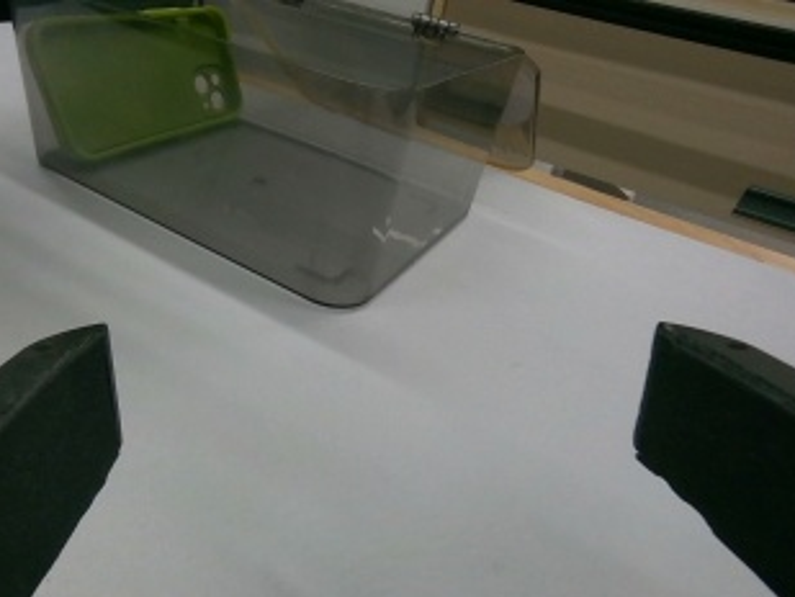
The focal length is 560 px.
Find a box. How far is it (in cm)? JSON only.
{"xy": [294, 124], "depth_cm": 21.7}
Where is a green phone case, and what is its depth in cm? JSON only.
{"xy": [135, 70], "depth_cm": 24.8}
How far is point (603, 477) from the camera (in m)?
0.196
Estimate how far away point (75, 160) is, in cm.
30.2
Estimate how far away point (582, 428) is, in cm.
21.4
